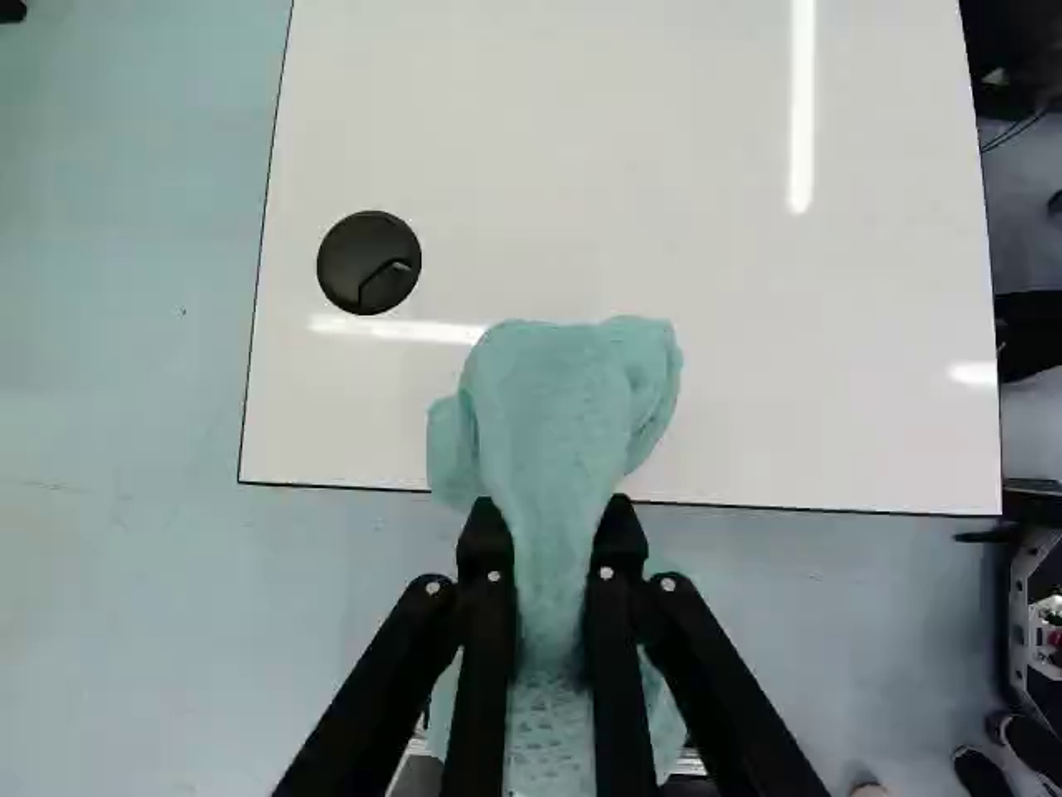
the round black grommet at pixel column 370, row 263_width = 90 mm
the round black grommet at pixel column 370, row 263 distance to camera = 330 mm
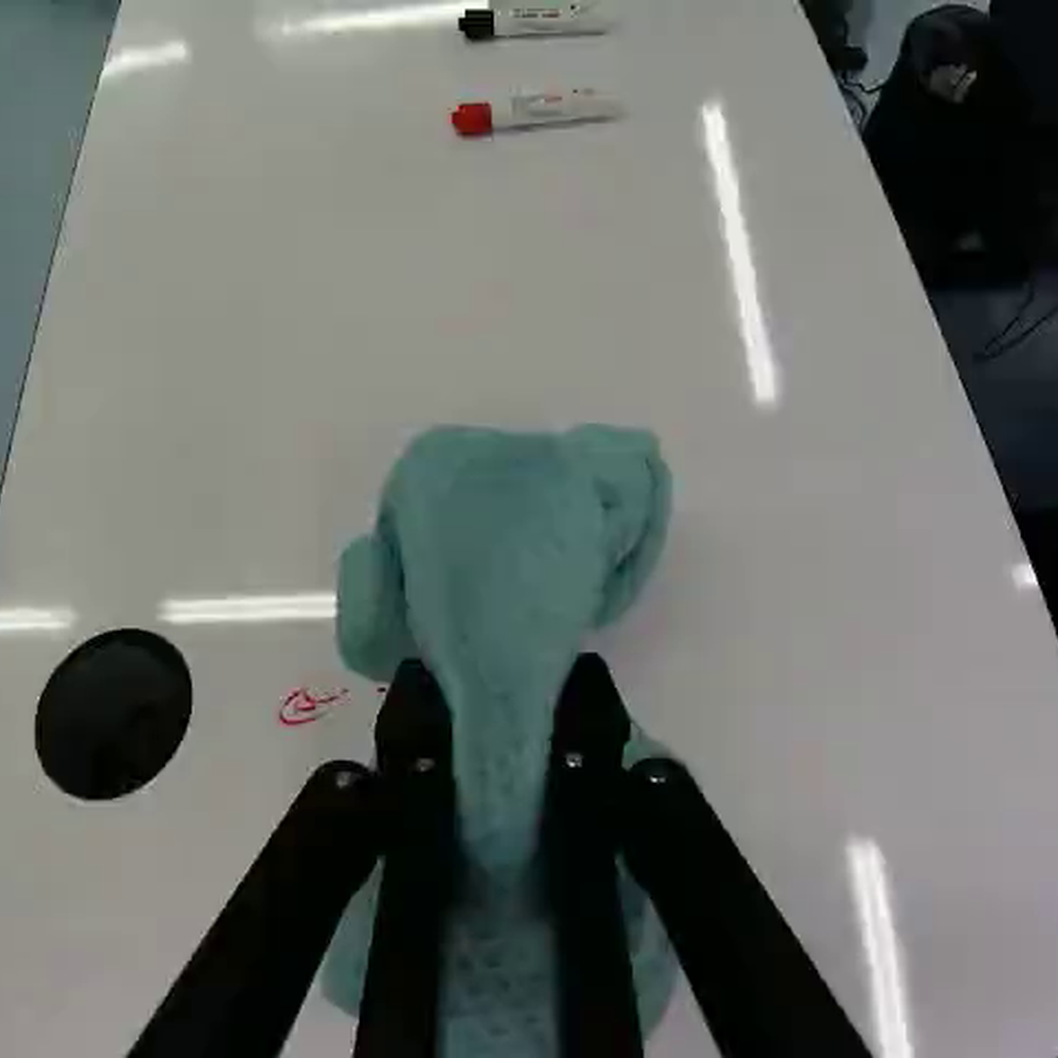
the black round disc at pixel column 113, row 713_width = 93 mm
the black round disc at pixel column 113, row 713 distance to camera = 286 mm
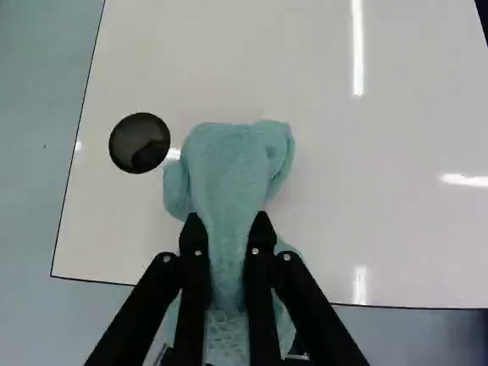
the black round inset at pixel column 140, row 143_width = 90 mm
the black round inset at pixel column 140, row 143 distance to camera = 285 mm
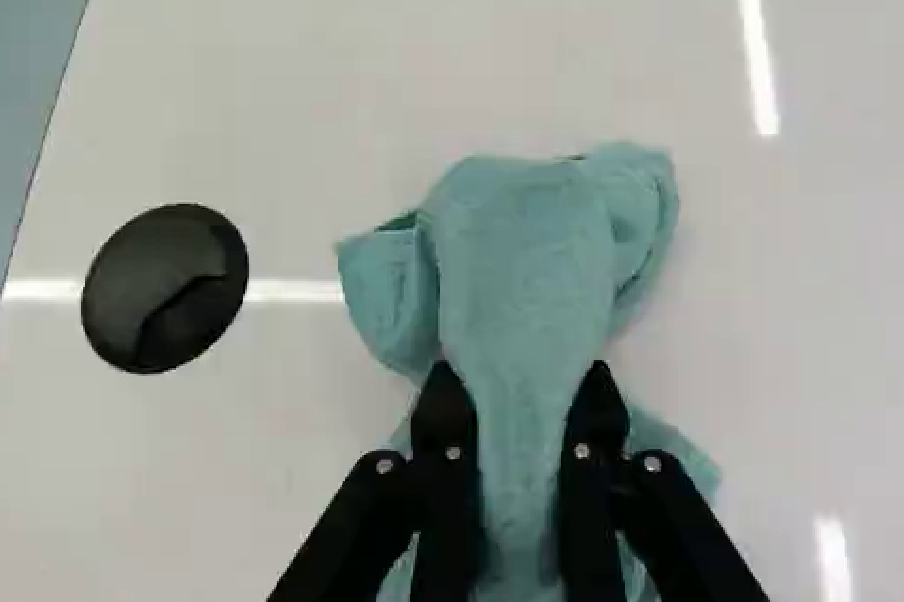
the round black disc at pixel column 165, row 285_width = 91 mm
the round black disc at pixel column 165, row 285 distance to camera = 229 mm
